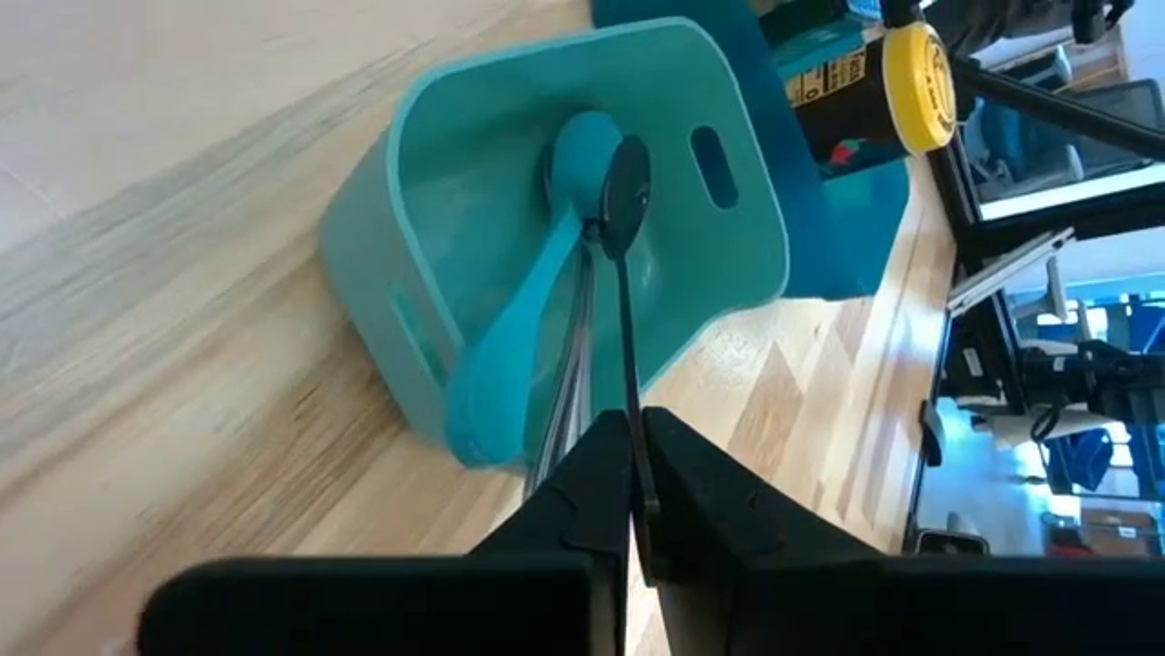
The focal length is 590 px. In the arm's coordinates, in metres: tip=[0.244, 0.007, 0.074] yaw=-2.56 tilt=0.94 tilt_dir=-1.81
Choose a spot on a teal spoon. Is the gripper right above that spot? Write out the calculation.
Teal spoon: at (486, 394)
Spot straight below the gripper: (406, 451)
Offset right in the picture: about -0.021 m, after correcting for the viewing angle (in raw pixels, the point is right of the landing spot)
Offset up in the picture: about 0.008 m
Picture right, in the arm's axes = (cos(yaw), sin(yaw)) = (cos(-2.56), sin(-2.56)) = (-0.836, -0.549)
Picture up, in the arm's axes = (-sin(yaw), cos(yaw)) = (0.549, -0.836)
Move = offset right * picture right + offset up * picture up = -0.021 * (-0.836, -0.549) + 0.008 * (0.549, -0.836) = (0.022, 0.005) m
Target = tip + move = (0.244, 0.007) + (0.022, 0.005) = (0.266, 0.012) m
Length of the move = sqrt(0.022^2 + 0.005^2) = 0.023 m
Lined up (within 0.02 m)? 0.023 >= 0.02, so no
